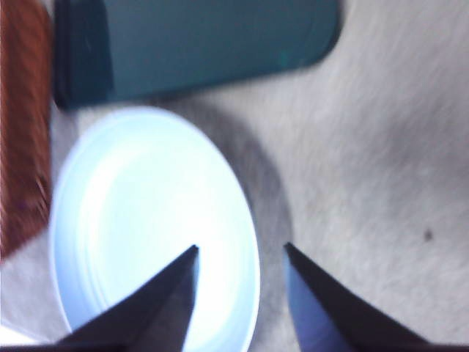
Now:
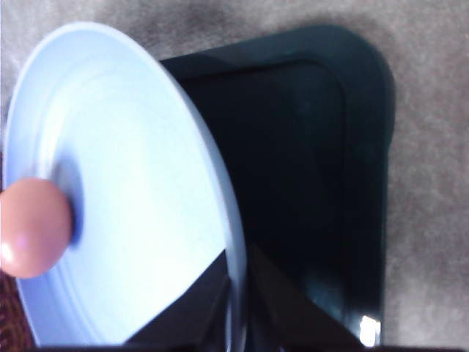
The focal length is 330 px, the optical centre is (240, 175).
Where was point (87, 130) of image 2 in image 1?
out of view
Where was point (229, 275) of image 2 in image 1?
on the gripper
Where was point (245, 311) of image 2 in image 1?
on the gripper
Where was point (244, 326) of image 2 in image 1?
on the gripper
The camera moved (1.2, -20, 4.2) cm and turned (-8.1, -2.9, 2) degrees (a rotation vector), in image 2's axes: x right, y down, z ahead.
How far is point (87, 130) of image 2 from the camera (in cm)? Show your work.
Same point in image 1: out of view, so can't triangulate
Estimated depth: about 18.0 cm
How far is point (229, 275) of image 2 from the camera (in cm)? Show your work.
Same point in image 1: it moves with the camera, so can't triangulate
Estimated depth: about 9.6 cm
